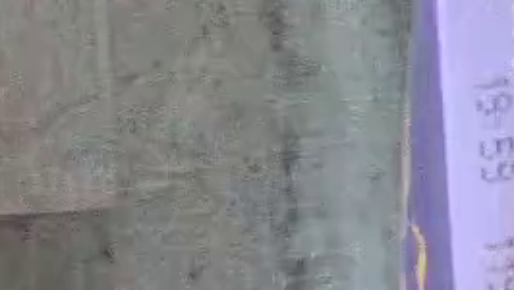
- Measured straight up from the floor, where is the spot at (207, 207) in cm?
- Roughly 0.0 cm
